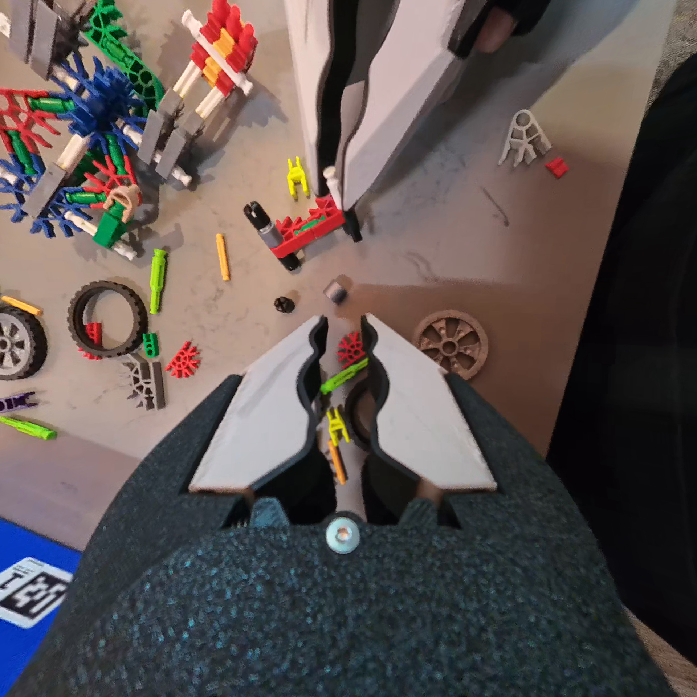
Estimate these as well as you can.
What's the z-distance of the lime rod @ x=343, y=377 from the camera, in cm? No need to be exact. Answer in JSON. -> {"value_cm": 16}
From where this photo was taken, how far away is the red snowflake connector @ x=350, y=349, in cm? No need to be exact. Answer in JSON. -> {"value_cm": 16}
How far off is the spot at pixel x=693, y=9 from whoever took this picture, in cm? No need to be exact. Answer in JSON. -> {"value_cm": 28}
